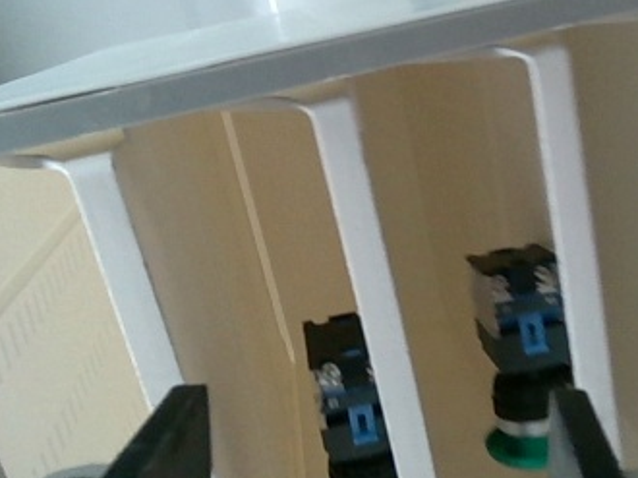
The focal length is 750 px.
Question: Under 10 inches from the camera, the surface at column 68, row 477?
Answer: Yes.

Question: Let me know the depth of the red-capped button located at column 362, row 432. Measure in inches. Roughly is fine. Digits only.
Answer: 11

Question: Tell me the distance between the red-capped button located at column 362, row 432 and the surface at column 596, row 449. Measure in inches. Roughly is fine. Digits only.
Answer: 6

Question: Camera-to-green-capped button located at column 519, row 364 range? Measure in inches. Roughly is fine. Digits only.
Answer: 11

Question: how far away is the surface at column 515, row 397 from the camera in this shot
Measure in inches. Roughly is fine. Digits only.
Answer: 11

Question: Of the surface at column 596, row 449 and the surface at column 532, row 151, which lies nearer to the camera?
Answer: surface at column 596, row 449

